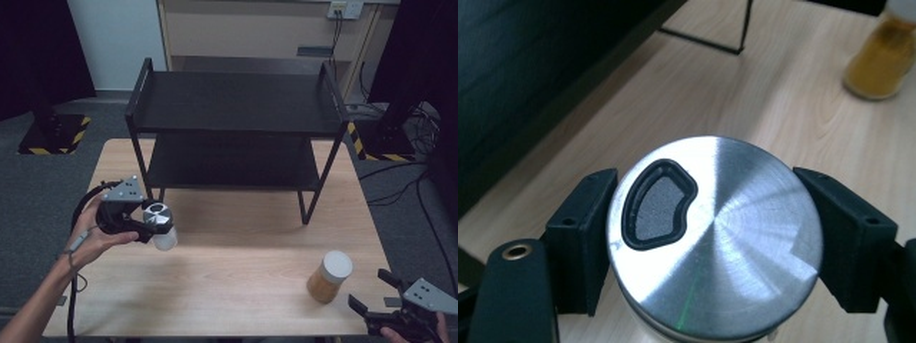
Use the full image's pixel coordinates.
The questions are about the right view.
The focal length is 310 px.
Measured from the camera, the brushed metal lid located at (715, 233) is 3.1 inches away.
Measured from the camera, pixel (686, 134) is 17.4 inches away.
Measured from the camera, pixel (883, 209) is 15.3 inches away.
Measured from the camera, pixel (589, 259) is 2.8 inches away.
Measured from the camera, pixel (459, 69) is 8.6 inches away.
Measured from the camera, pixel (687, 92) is 19.5 inches away.
